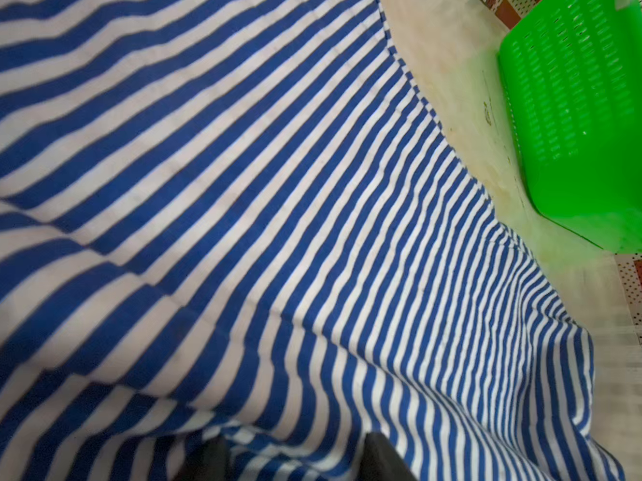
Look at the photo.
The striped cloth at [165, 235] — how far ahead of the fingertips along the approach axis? Close to 33 millimeters.
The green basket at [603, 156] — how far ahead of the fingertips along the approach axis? Close to 205 millimeters.
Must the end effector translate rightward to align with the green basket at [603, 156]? Yes
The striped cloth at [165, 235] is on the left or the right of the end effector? Going by the photo, left.
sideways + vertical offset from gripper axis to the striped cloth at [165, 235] It's 38 millimeters left and 51 millimeters up.
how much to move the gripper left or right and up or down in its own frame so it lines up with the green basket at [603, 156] It's 253 millimeters right and 45 millimeters up in the gripper's frame.
